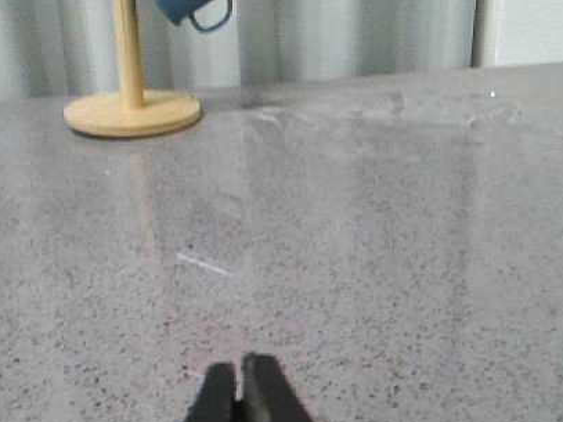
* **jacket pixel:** Jacket not visible
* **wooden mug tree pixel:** column 132, row 109
